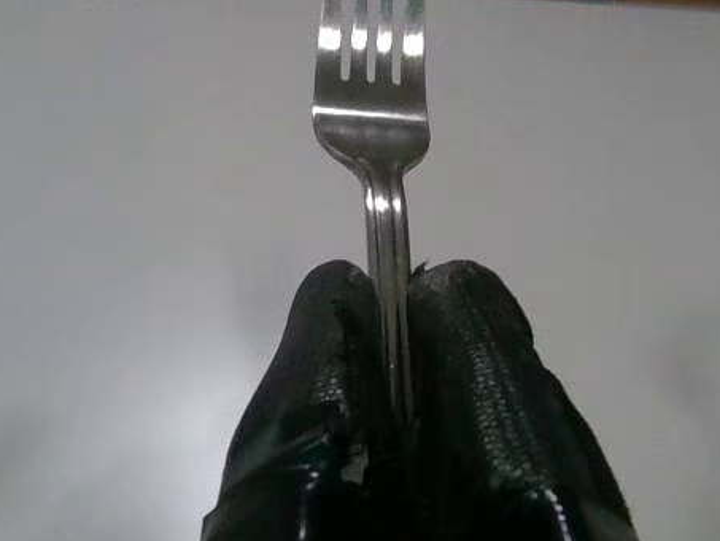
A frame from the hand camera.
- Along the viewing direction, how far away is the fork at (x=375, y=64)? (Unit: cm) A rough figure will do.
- Depth: 13 cm.
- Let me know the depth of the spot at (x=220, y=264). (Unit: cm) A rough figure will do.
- About 29 cm.
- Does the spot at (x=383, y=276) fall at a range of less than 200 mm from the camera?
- yes
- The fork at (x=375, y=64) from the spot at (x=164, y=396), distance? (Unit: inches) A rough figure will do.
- Estimated: 6 in.
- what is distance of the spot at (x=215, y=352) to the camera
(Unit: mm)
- Roughly 252 mm.
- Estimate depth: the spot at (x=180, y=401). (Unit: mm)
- Its depth is about 233 mm.
